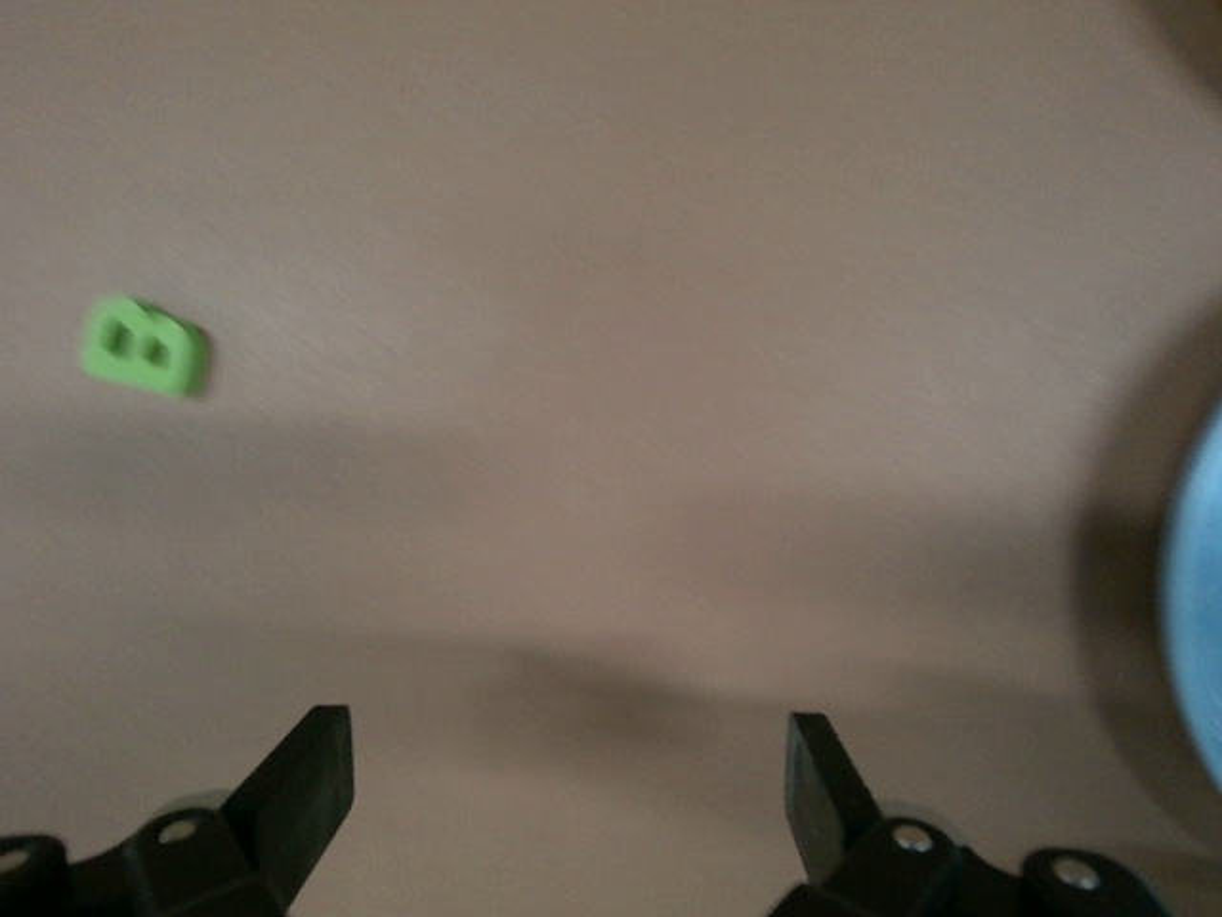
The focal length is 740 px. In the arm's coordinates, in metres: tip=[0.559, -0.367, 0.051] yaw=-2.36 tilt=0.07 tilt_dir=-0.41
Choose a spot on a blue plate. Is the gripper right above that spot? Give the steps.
Blue plate: at (1190, 591)
Going straight down, the gripper lands at: (587, 672)
Gap right in the image: about 0.167 m
Gap up in the image: about 0.023 m
Image right, in the arm's axes = (cos(yaw), sin(yaw)) = (cos(-2.36), sin(-2.36)) = (-0.710, -0.704)
Image up, in the arm's axes = (-sin(yaw), cos(yaw)) = (0.704, -0.710)
Move = gap right * image right + gap up * image up = 0.167 * (-0.710, -0.704) + 0.023 * (0.704, -0.710) = (-0.102, -0.134) m
Goal = tip + move = (0.559, -0.367) + (-0.102, -0.134) = (0.457, -0.501) m
Distance to move = sqrt((-0.102)^2 + (-0.134)^2) = 0.168 m
Lined up (within 0.02 m)? 0.168 >= 0.02, so no
